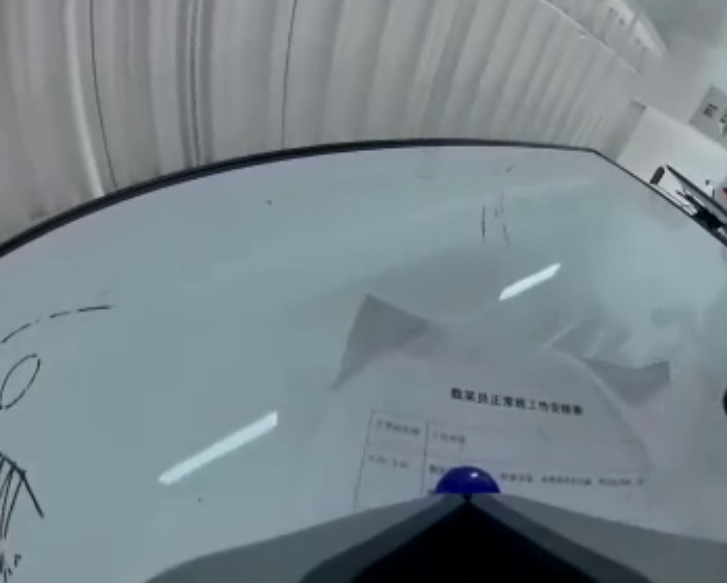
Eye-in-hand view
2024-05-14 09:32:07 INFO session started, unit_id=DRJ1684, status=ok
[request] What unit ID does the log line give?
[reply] The unit ID in the log line is DRJ1684.
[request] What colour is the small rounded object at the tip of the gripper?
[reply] Dark blue
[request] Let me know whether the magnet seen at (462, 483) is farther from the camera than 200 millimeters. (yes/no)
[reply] No
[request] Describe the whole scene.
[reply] A wide-angle view looks over a pale, glossy board with a dark edge, with some black pen marks and light reflections on it. A sheet of paper printed with Chinese text and a table lies on the board, near a dark gripper at the bottom. Pale, ribbed material that looks like a curtain or wall panelling fills the background.
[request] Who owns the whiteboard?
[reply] The photo doesn't show who owns the whiteboard, so I can't tell.
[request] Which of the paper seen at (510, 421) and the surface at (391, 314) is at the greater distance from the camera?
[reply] surface at (391, 314)
